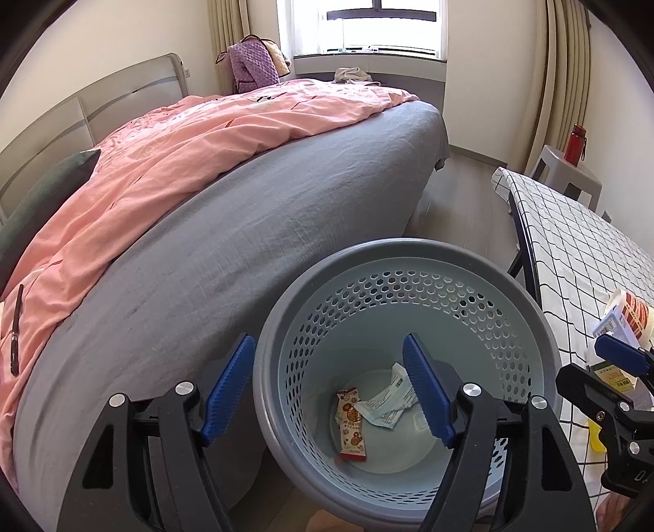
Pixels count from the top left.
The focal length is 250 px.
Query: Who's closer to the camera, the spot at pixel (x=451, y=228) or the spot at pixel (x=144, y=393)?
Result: The spot at pixel (x=144, y=393).
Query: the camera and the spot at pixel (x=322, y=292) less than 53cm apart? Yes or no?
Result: Yes.
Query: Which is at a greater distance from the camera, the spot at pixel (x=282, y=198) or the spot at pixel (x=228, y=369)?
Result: The spot at pixel (x=282, y=198).
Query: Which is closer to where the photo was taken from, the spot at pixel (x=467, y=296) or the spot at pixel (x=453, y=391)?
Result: The spot at pixel (x=453, y=391).
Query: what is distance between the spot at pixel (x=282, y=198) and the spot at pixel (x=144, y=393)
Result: Roughly 25.9cm.
